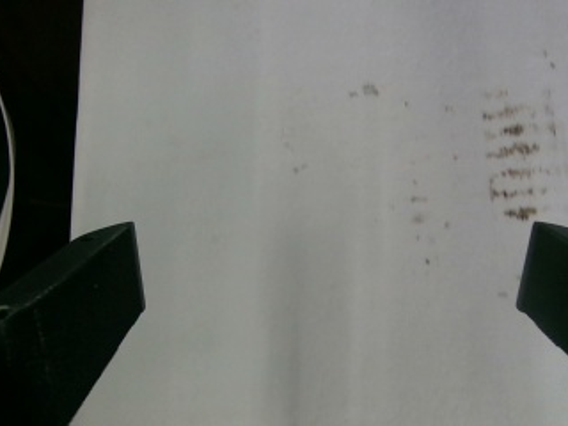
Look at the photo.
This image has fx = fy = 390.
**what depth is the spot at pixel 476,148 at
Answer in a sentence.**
The z-distance from the camera to the spot at pixel 476,148 is 20.4 centimeters.

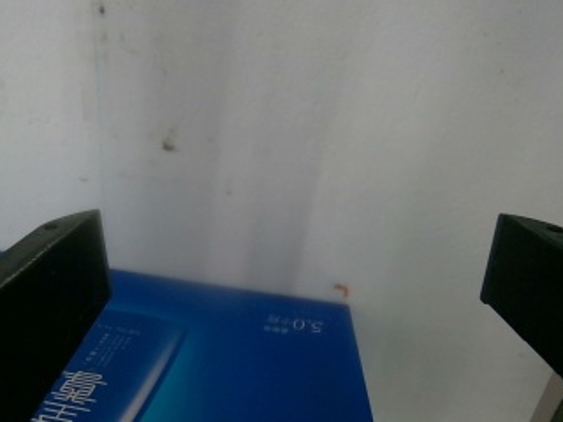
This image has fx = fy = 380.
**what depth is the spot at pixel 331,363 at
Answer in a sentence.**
The z-distance from the camera to the spot at pixel 331,363 is 19.0 centimeters.

